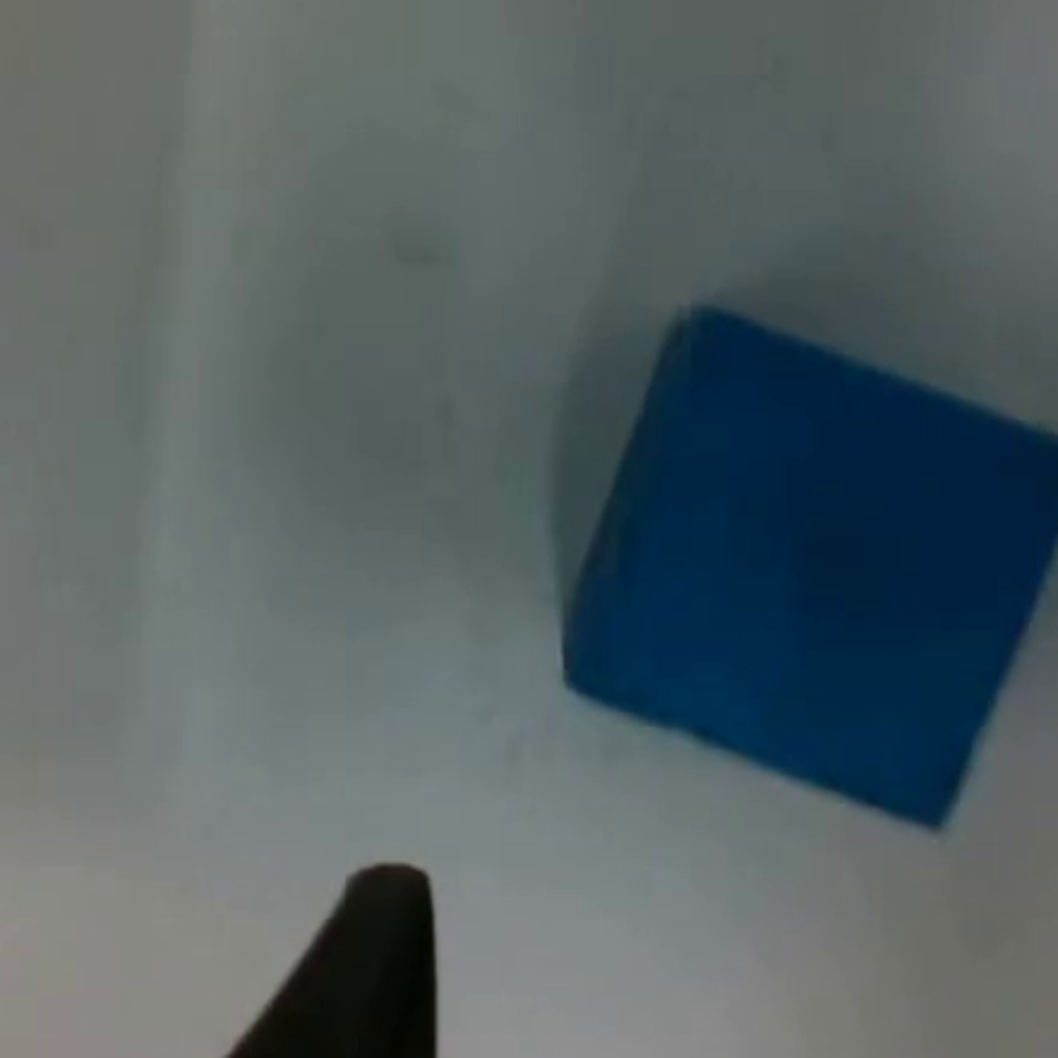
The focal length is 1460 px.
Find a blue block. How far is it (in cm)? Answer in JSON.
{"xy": [821, 552], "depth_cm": 17.8}
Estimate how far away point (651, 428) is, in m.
0.190
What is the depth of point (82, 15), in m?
0.225
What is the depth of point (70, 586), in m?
0.233
